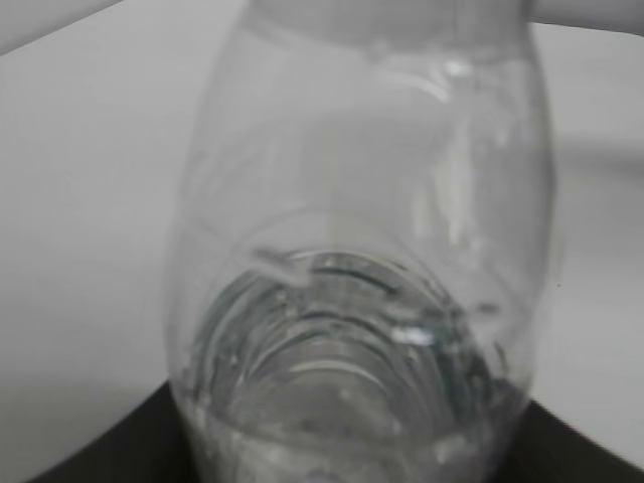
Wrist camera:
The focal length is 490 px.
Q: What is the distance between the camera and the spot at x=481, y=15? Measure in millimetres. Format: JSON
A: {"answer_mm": 522}
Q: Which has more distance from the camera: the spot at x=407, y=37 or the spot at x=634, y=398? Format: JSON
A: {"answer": "spot at x=407, y=37"}
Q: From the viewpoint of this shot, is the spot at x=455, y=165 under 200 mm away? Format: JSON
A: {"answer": false}
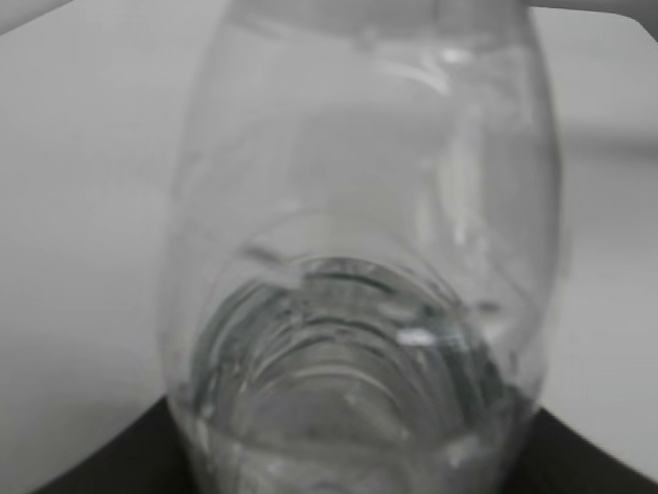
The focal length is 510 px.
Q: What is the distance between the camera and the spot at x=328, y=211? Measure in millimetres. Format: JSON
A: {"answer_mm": 284}
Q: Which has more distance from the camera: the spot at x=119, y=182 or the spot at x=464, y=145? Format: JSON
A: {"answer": "spot at x=464, y=145"}
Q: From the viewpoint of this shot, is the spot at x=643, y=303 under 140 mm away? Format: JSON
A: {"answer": false}
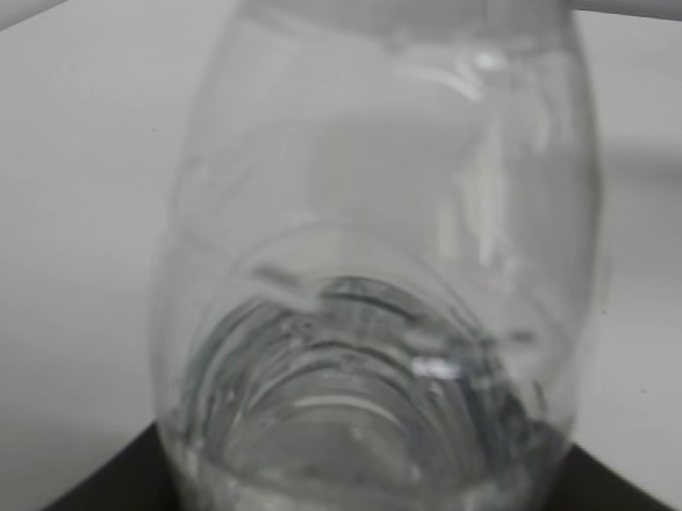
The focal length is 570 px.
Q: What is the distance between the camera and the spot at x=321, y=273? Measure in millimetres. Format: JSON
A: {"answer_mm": 250}
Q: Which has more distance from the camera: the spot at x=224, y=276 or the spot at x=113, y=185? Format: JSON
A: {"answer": "spot at x=113, y=185"}
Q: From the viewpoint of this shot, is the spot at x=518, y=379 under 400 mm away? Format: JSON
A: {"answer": true}
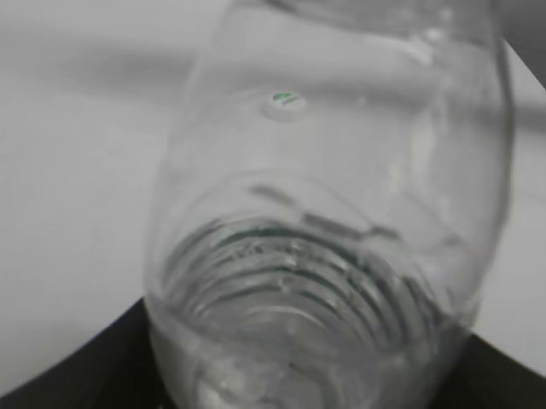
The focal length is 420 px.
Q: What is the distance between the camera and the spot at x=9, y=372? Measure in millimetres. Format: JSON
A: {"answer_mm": 167}
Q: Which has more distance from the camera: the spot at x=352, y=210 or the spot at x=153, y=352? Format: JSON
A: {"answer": "spot at x=352, y=210"}
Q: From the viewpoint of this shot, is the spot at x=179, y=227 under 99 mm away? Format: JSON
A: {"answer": false}
